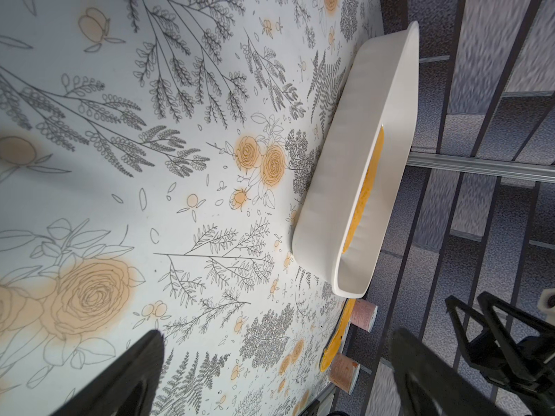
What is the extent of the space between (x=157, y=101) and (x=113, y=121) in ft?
0.09

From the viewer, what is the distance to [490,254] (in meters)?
0.69

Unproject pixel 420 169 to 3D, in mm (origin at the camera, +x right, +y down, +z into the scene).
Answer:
(511, -128, 842)

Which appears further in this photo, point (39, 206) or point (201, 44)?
point (201, 44)

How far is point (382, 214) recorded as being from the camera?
0.46 meters

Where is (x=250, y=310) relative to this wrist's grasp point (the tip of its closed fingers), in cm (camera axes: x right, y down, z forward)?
(-2.9, 5.9, 16.9)

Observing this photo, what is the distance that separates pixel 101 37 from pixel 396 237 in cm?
88.4

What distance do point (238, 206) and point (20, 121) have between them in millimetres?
140

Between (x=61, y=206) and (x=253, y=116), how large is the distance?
144mm

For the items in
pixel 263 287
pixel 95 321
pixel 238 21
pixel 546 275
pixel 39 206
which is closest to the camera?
pixel 39 206

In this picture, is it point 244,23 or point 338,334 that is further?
point 338,334

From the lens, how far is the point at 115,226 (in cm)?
13.2

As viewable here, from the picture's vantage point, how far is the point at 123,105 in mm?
122

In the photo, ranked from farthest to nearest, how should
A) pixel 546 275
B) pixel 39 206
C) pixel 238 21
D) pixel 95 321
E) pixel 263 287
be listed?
pixel 546 275 > pixel 263 287 > pixel 238 21 > pixel 95 321 > pixel 39 206

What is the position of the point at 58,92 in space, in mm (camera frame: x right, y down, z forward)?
(-97, -48, 101)

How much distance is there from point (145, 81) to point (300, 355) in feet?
1.48

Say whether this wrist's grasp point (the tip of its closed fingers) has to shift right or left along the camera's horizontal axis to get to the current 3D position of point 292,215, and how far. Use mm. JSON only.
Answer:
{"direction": "right", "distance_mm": 21}

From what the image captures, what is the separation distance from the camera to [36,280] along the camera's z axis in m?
0.11

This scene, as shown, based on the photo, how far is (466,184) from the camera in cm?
76.3

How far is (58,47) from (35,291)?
10.4cm

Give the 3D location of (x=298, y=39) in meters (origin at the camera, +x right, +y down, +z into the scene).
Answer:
(0.021, -0.156, 0.230)

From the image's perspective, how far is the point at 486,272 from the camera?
67.9cm

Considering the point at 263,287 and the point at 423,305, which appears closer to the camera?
the point at 263,287

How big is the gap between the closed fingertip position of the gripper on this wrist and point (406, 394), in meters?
0.05

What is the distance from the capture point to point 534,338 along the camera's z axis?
26.8cm

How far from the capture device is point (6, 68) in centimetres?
8.8

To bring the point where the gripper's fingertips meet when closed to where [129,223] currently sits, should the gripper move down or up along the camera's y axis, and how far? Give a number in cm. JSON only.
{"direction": "up", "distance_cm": 4.2}
